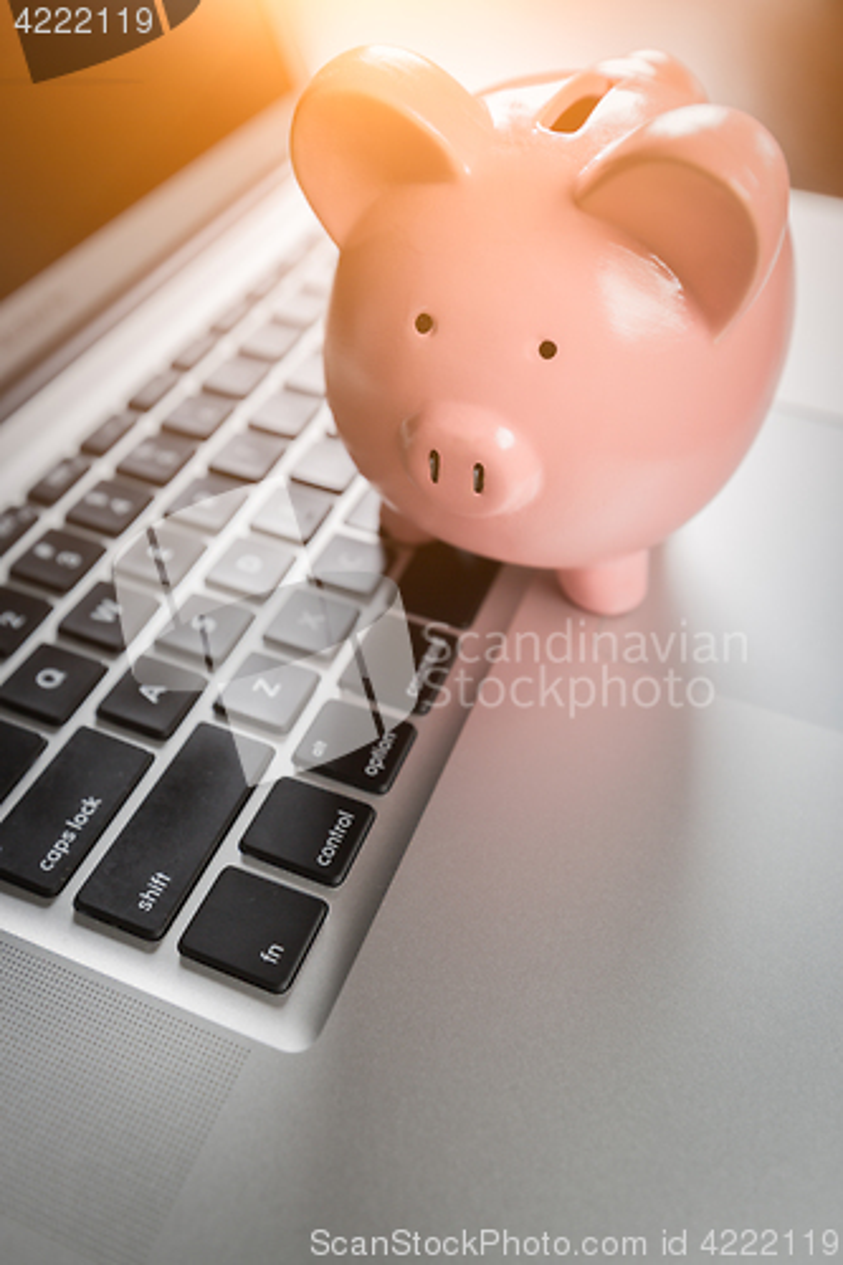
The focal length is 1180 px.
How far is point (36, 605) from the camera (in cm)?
22.8
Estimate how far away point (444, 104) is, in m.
0.178
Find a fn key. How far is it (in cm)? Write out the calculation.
Location: (254, 929)
Endpoints: (188, 929), (317, 929)
Size in the image = 317 - 188 = 129 px
Actual size ≈ 2.0 cm
Distance = focal length · actual size / size in the image = 1180 · 2.0 / 129 = 18.3 cm
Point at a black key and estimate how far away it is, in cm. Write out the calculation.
Location: (173, 833)
Endpoints: (110, 922), (241, 737)
Size in the image = √((241 - 110)² + (922 - 737)²) = 227 px
Actual size ≈ 3.8 cm
Distance = focal length · actual size / size in the image = 1180 · 3.8 / 227 = 19.8 cm
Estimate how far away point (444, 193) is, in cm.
17.9
